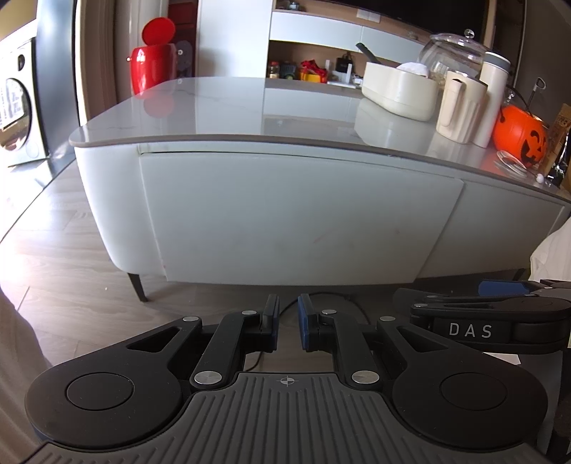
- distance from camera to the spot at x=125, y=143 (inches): 10.4
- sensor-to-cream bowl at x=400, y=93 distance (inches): 18.3
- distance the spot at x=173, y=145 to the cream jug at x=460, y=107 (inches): 18.7
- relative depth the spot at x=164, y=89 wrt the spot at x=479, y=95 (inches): 7.5
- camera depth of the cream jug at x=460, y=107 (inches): 14.5
